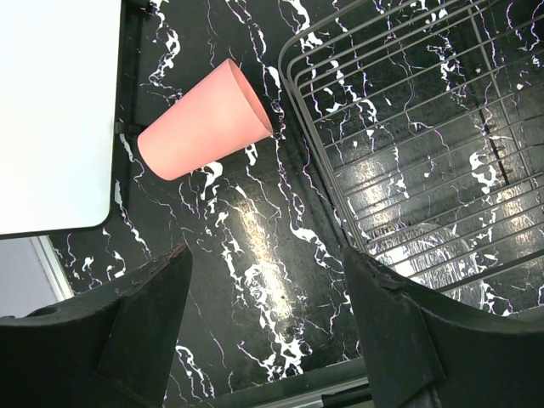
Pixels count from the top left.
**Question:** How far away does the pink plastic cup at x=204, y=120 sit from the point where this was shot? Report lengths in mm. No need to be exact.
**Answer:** 321 mm

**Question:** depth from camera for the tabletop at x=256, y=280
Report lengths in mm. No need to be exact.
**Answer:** 418 mm

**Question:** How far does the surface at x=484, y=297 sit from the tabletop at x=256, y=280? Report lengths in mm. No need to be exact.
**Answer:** 280 mm

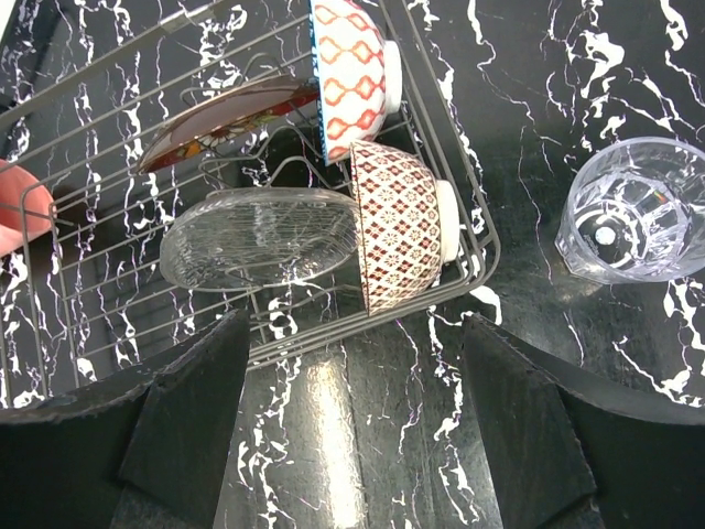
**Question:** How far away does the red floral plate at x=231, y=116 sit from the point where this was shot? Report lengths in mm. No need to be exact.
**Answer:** 277 mm

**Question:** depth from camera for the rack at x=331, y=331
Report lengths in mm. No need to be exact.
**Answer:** 367 mm

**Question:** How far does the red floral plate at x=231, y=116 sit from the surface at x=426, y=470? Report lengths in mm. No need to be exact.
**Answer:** 293 mm

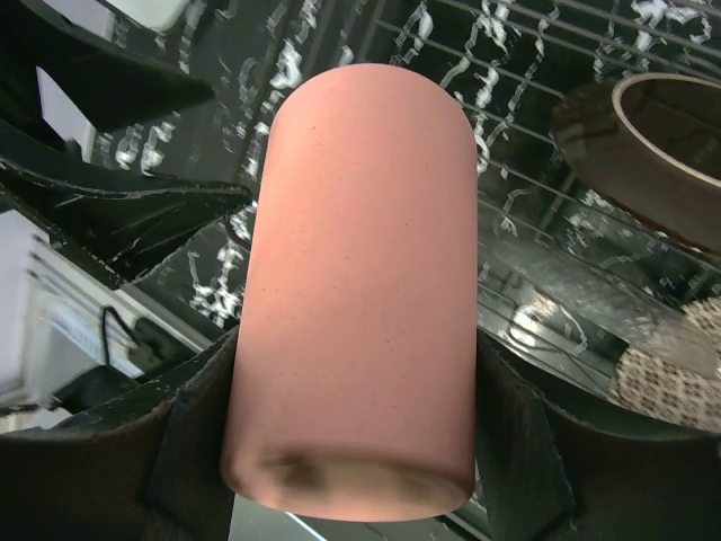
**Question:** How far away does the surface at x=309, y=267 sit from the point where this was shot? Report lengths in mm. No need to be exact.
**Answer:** 110 mm

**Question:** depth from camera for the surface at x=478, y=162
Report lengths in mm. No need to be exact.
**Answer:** 365 mm

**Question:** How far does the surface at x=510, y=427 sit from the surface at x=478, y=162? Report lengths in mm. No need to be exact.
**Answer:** 295 mm

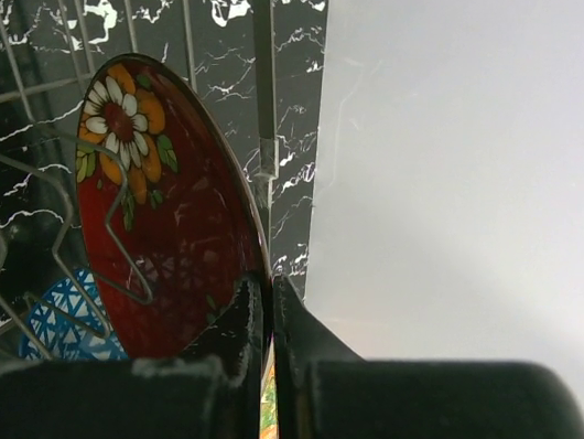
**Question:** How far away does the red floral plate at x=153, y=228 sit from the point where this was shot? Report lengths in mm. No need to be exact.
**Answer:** 181 mm

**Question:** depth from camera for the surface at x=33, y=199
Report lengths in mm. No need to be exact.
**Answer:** 234 mm

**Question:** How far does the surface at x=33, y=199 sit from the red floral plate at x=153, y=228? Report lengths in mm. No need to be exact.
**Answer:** 102 mm

